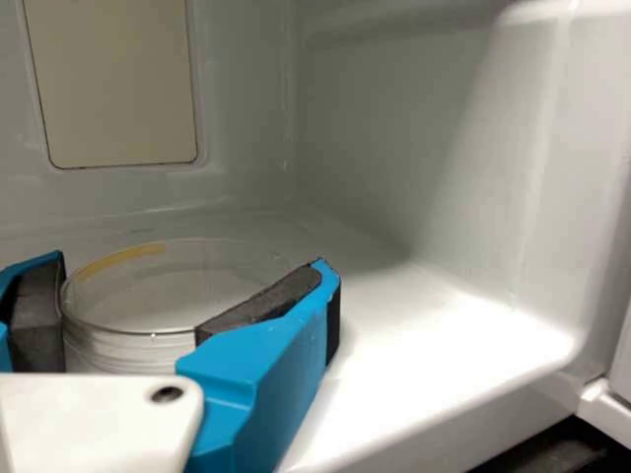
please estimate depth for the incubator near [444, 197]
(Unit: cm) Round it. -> 22
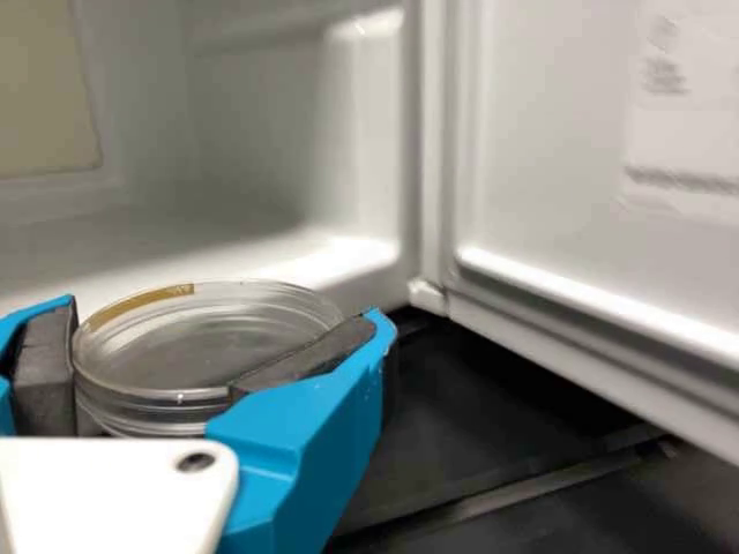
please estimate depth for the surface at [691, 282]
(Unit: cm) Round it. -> 18
